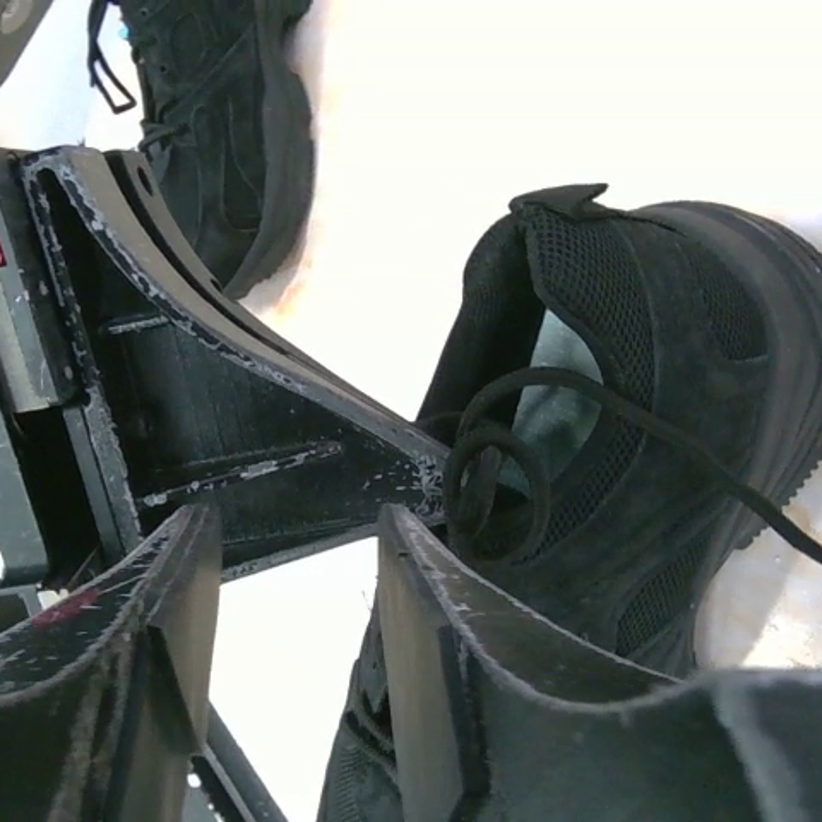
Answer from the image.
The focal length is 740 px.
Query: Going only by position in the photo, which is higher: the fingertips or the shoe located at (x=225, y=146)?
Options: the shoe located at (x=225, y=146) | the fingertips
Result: the shoe located at (x=225, y=146)
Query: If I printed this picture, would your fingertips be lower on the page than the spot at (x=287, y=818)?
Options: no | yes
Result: no
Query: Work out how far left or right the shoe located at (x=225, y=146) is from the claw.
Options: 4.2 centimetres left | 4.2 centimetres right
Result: 4.2 centimetres left
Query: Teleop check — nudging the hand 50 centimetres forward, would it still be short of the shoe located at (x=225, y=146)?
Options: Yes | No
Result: No
